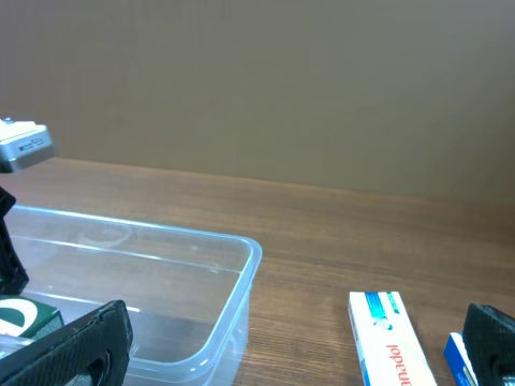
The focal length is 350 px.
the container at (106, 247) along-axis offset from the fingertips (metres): 0.186
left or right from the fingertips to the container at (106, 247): left
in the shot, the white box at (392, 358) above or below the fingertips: below
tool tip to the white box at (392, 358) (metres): 0.227
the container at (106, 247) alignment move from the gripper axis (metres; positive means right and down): [-0.179, 0.101]
